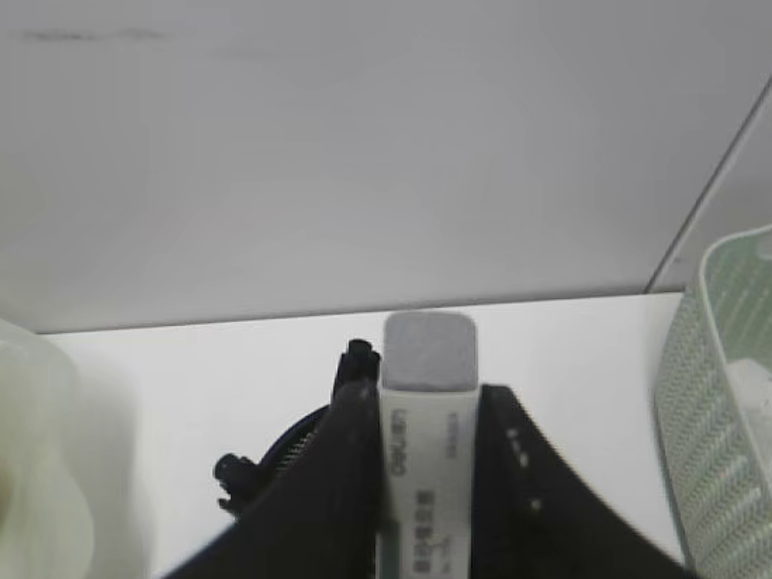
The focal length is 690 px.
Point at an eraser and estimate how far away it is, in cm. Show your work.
Position in the image: (428, 465)
Opposite edges: (384, 462), (472, 462)
Size in the image = 472 - 384 = 88 px
Physical size: about 1.3 cm
Depth = focal length * physical size / size in the image = 690 * 1.3 / 88 = 10.2 cm
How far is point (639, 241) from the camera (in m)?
0.35
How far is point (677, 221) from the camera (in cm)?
34.1
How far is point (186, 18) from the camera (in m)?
0.22
